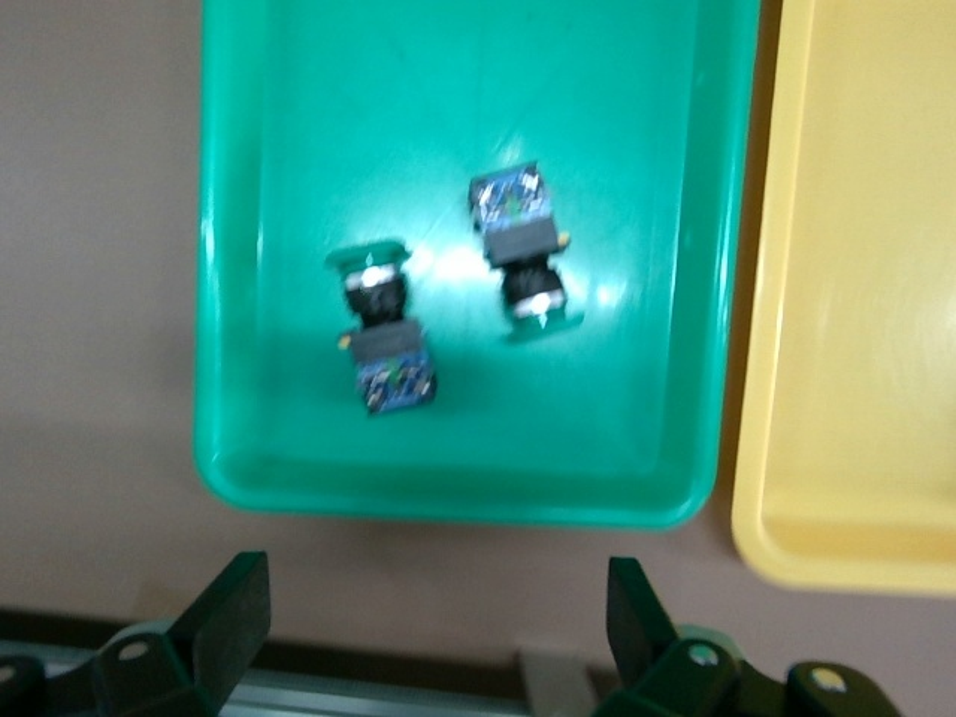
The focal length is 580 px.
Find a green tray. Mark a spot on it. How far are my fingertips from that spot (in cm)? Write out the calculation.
Where the fingertips would meet: pixel (443, 571), depth ~ 16.4 cm
Green tray: pixel (353, 115), depth ~ 28.6 cm
Ahead = object depth - fingertip depth = 28.6 - 16.4 = 12.2 cm
Right of the fingertips ~ -5.3 cm
Down from the fingertips ~ -18.2 cm
Distance = sqrt(ahead**2 + right**2 + down**2) = sqrt(12.2**2 + (-5.3)**2 + (-18.2)**2) = 22.5 cm
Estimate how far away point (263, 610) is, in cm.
14.7
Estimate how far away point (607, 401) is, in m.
0.302
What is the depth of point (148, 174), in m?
0.285
